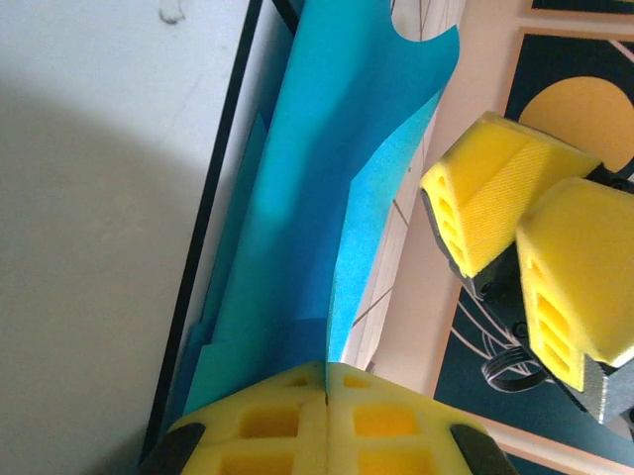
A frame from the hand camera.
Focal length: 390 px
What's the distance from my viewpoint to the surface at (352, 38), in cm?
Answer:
Maybe 9 centimeters.
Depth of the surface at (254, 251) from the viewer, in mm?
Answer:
Estimated at 78 millimeters.
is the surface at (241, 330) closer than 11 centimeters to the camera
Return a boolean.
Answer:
True
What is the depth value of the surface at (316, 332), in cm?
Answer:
10 centimeters, roughly.
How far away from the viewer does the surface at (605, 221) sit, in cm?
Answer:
Somewhere near 8 centimeters.
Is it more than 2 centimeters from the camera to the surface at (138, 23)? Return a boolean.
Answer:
True
